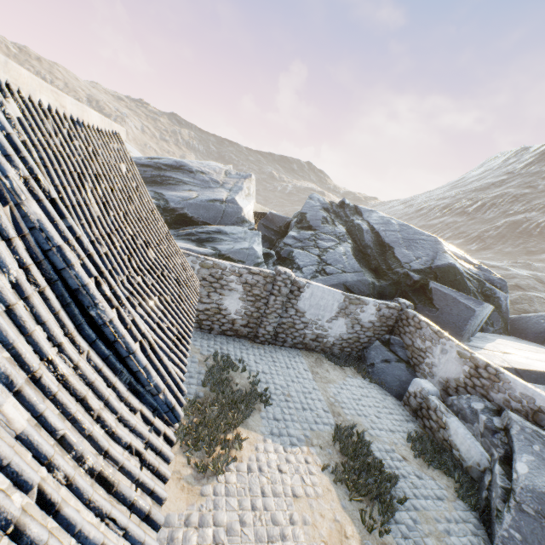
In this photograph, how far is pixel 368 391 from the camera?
10.5m

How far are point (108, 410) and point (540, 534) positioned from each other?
890 cm

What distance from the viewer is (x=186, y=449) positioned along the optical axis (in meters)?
6.00

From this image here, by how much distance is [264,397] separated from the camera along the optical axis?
8.35m

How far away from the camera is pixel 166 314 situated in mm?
4348

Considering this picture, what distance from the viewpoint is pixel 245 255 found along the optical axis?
14375 mm

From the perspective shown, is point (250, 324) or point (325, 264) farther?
point (325, 264)

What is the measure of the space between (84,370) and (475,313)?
580 inches

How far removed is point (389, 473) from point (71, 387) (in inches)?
303

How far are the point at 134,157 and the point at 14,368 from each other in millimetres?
28598

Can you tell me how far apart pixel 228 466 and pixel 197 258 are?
6.35 m

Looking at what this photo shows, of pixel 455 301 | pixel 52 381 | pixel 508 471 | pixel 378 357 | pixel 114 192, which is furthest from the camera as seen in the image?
pixel 455 301

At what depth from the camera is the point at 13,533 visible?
4.17 feet

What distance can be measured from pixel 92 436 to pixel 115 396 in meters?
0.51

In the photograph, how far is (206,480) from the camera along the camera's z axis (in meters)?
5.51

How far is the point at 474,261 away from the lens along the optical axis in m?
16.5

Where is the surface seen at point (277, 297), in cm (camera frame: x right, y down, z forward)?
(18, 99, 1075)

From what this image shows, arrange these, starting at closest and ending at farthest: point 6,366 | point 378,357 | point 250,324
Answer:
point 6,366 → point 250,324 → point 378,357

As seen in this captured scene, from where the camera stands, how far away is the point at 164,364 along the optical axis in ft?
10.6

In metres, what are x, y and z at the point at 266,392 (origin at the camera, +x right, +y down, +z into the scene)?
(-0.17, 3.78, 8.61)

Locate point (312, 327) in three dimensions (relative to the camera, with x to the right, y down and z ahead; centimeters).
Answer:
(173, 235, 1167)

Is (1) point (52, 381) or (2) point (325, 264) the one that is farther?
(2) point (325, 264)

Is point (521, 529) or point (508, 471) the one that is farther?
point (508, 471)
